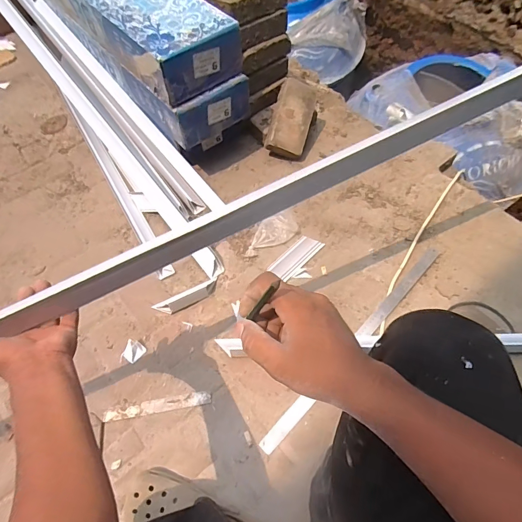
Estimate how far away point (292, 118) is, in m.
1.07
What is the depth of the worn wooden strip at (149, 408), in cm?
75.9
